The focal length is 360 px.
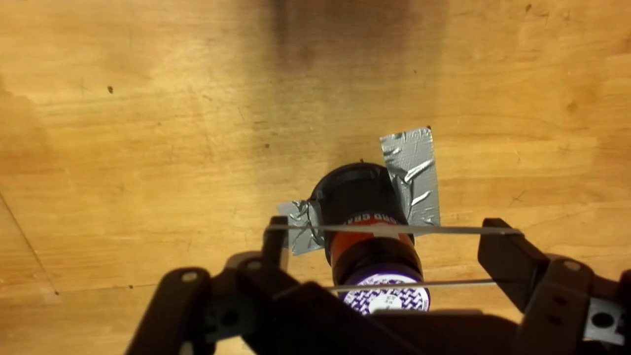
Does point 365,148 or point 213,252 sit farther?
point 213,252

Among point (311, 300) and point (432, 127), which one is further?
point (432, 127)

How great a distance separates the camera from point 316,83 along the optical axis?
0.32 m

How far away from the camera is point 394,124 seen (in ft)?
1.12

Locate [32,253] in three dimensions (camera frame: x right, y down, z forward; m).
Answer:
(-0.308, 0.080, 0.393)

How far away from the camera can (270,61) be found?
1.020ft

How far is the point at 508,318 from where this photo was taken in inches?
18.03

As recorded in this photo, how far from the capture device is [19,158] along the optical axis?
345 mm

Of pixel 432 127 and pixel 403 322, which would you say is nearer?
pixel 403 322

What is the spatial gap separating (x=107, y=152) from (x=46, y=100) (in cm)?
6.4

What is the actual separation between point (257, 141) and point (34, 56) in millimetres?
197

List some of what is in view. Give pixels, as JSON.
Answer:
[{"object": "rubber band", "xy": [390, 228]}]

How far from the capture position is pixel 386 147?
0.35 metres

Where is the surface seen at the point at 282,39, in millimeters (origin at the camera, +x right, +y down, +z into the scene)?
(-29, -118, 303)

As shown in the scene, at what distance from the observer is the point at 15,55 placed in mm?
303

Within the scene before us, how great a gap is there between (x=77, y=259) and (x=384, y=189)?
1.117 feet

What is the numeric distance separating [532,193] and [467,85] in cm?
14.5

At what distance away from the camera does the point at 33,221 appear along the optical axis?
0.38m
